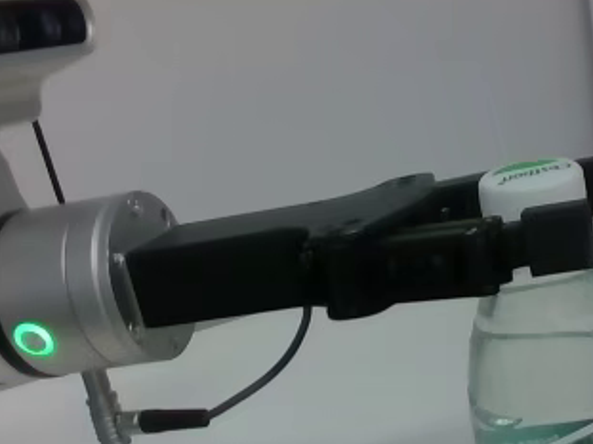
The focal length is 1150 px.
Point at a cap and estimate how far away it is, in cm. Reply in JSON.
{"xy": [538, 185], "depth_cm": 34.2}
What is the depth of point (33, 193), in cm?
73.5
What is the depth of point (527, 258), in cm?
33.6
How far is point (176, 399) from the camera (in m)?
0.686
